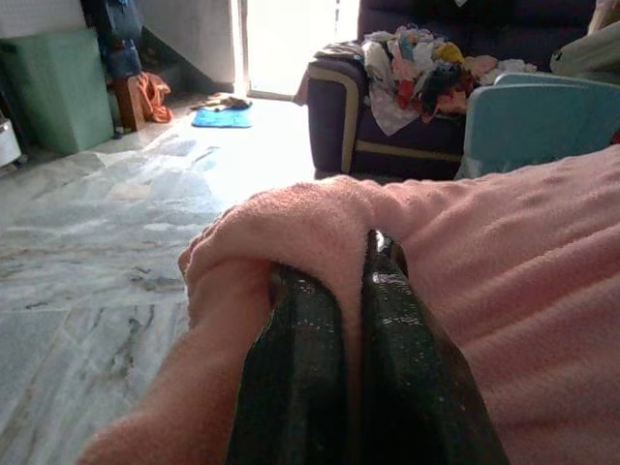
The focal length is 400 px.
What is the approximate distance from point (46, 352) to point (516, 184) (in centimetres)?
122.3

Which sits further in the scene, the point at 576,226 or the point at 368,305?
the point at 576,226

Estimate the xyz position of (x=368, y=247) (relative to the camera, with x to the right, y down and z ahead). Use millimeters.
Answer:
(13, 3, 90)

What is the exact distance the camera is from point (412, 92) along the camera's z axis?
65.62 inches

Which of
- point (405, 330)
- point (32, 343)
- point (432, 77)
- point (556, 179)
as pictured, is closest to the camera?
point (405, 330)

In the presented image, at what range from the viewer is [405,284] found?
7.6 centimetres

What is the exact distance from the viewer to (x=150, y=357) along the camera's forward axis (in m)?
1.030

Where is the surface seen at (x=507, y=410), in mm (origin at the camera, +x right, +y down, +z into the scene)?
(37, 34, 75)

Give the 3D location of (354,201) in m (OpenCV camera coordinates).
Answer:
(0.010, -0.008, 0.099)

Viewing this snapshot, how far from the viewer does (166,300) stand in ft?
3.908

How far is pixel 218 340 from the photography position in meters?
0.087

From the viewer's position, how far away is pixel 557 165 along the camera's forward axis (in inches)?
6.30

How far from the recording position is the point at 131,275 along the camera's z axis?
127.3 centimetres

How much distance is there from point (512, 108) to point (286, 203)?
3.489ft

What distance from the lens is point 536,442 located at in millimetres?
71

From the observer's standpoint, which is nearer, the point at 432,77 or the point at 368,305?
the point at 368,305

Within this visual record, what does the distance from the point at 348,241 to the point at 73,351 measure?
3.899 ft

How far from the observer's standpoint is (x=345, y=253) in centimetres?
8.4

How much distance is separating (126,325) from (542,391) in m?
1.206

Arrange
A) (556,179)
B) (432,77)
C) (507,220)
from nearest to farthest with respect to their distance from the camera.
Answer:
(507,220), (556,179), (432,77)

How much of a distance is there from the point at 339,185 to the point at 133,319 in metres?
1.180

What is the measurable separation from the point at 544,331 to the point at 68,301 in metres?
1.352

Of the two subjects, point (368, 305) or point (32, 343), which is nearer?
point (368, 305)
